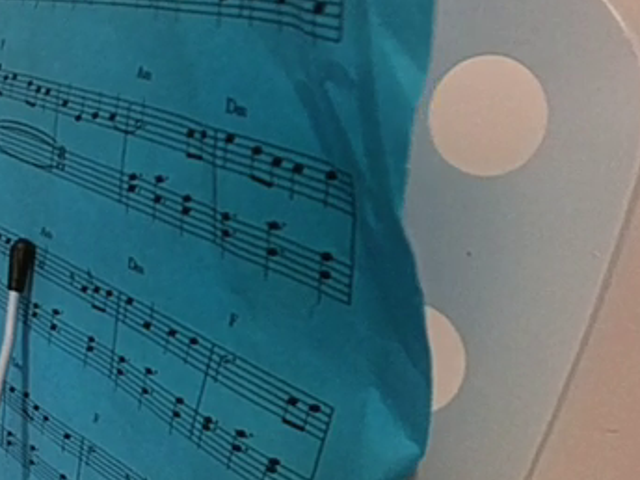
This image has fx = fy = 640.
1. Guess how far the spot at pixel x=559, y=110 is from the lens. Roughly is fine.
around 10 cm
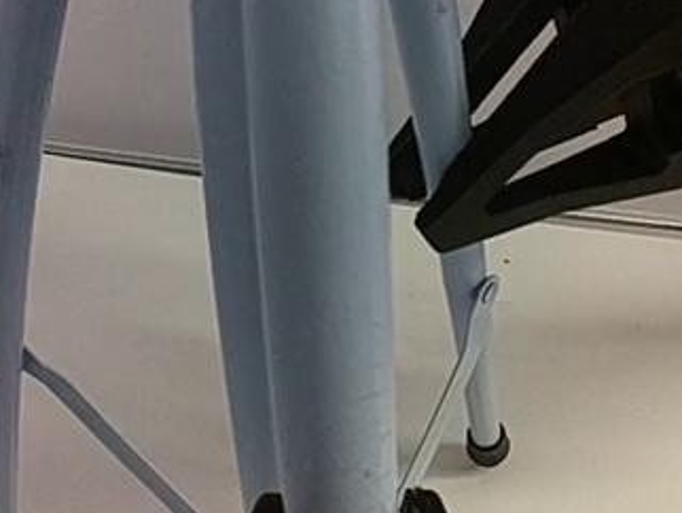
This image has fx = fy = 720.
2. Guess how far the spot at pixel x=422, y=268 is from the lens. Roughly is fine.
around 45 cm
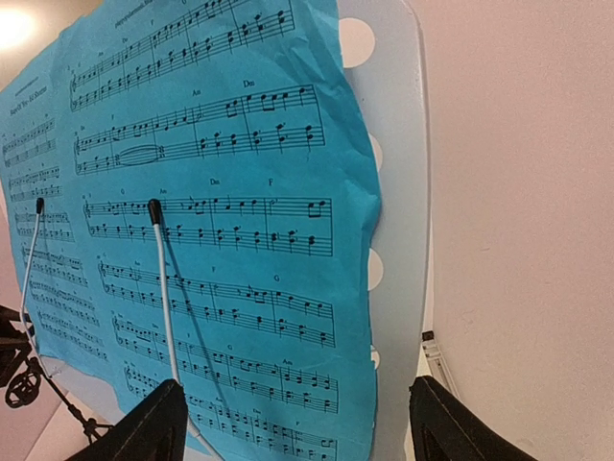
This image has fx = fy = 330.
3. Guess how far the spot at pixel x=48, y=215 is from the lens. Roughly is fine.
around 20 cm
